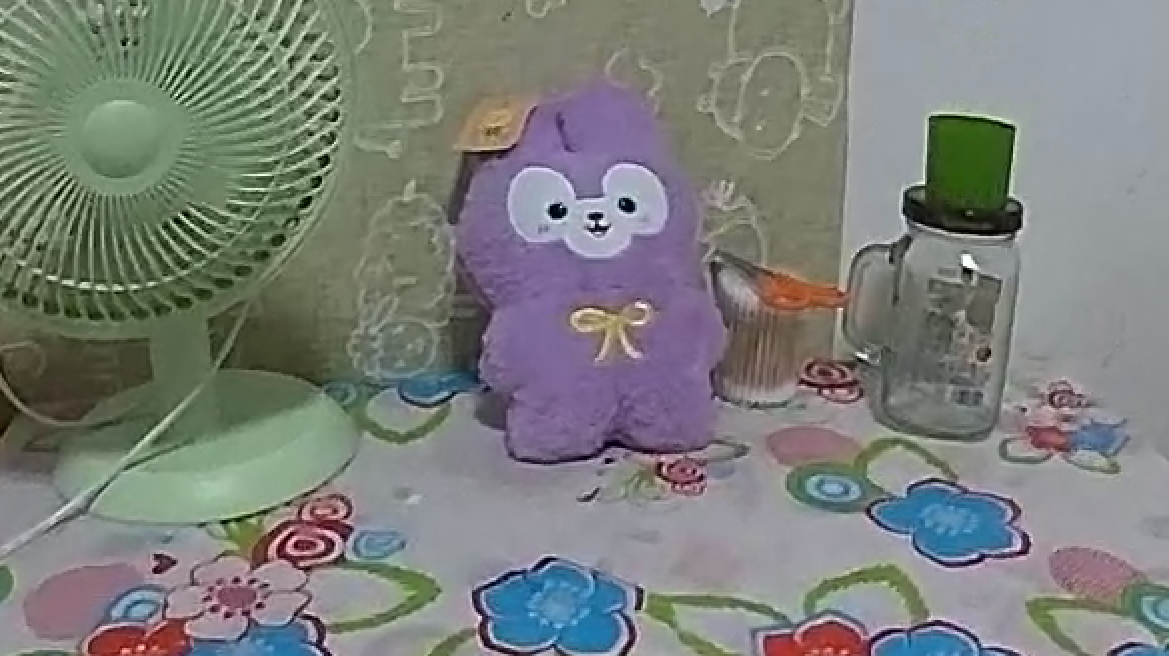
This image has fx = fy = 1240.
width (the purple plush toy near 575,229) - 12.6cm
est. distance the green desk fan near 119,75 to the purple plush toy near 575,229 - 27.8cm
